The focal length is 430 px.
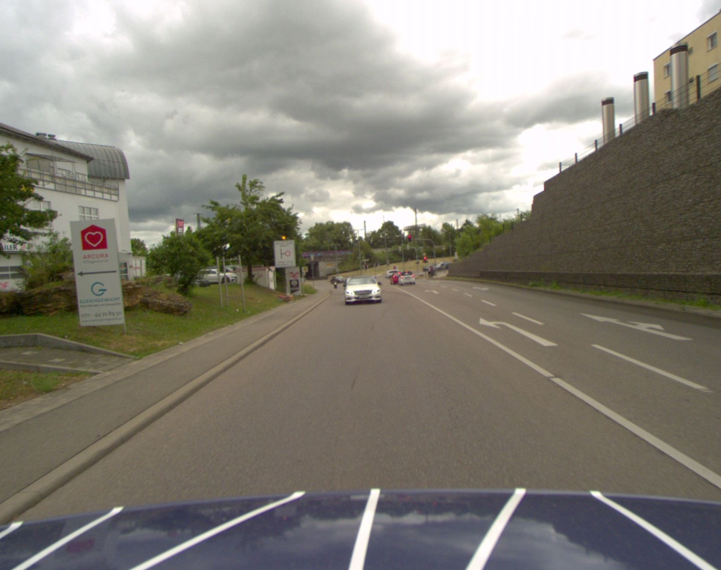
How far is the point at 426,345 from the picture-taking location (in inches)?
377

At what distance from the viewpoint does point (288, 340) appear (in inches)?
433

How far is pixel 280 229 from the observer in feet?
102

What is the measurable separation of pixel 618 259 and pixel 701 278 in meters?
4.71

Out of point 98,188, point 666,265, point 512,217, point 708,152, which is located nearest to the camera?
point 708,152

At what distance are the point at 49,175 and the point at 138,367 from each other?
33366 millimetres

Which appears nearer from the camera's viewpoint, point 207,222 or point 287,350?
point 287,350

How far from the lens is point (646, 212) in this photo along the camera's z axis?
46.6ft

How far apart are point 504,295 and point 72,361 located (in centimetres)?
2046

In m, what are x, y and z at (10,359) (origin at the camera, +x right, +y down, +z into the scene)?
(-6.37, 1.35, 8.11)

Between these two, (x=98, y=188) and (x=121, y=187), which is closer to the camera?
(x=98, y=188)

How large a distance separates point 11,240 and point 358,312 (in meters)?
11.4

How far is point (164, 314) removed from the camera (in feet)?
45.1

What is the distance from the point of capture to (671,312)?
11.5m

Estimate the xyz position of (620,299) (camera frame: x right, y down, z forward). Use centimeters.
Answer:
(934, 51, 1505)

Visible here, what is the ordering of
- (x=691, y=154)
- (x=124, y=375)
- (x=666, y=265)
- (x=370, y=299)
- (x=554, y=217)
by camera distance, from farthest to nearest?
(x=554, y=217) → (x=370, y=299) → (x=666, y=265) → (x=691, y=154) → (x=124, y=375)

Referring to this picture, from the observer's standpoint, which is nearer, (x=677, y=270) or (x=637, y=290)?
(x=677, y=270)

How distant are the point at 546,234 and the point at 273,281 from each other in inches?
941

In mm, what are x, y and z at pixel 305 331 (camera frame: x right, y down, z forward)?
(-1605, 1356, 12820)

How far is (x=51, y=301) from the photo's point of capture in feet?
36.0

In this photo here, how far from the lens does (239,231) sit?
3100 cm

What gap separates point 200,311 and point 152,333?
4.99m

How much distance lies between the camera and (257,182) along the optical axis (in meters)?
32.6
